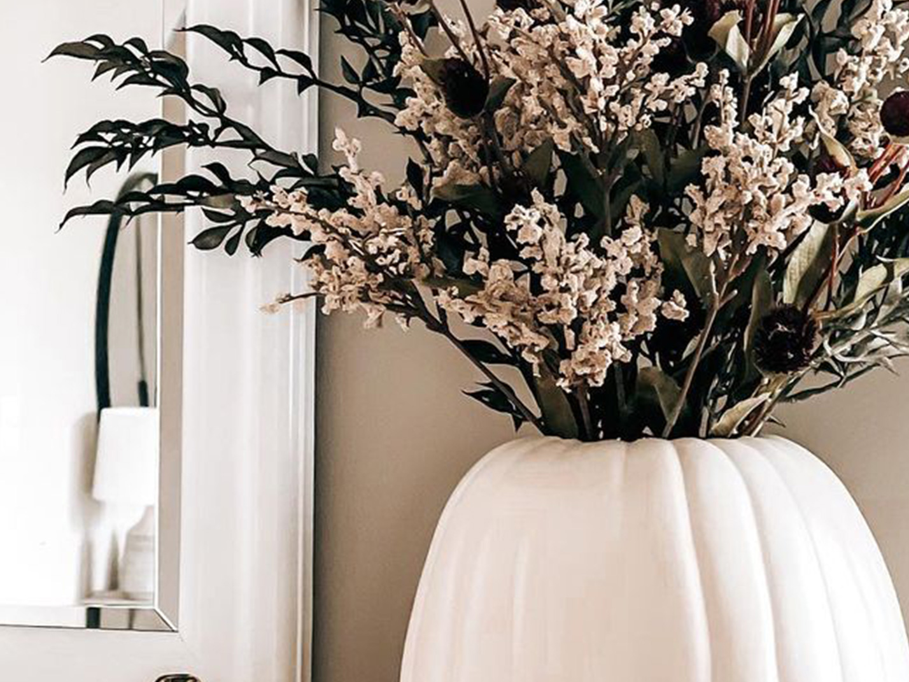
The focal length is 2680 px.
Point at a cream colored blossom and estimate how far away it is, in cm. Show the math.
Location: (569, 295)
Edges: (443, 295), (682, 301)
Size in pixels = √((682 - 443)² + (301 - 295)²) = 239 px
Physical size ≈ 9.7 cm
Distance = focal length × physical size / size in pixels = 2680 × 9.7 / 239 = 108.8 cm
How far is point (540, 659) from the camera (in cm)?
109.8
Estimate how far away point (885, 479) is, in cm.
122.6
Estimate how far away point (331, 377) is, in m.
1.273
